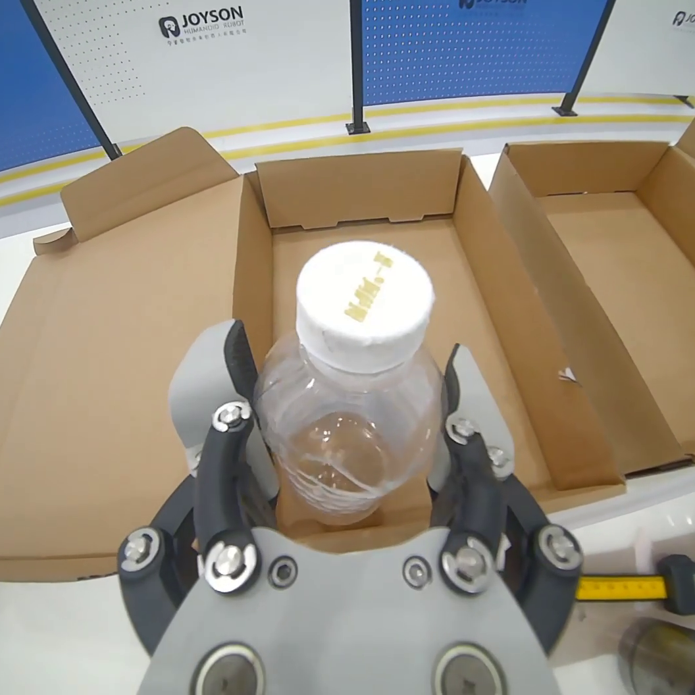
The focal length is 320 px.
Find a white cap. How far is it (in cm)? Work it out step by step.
Location: (364, 297)
Edge pixels: (296, 291), (428, 323)
Size in the image = √((428 - 296)² + (323 - 291)²) = 136 px
Physical size ≈ 3.3 cm
Distance = focal length × physical size / size in the image = 320 × 3.3 / 136 = 7.8 cm
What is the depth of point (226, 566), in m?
0.058
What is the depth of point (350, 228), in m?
0.346
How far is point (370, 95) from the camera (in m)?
1.859
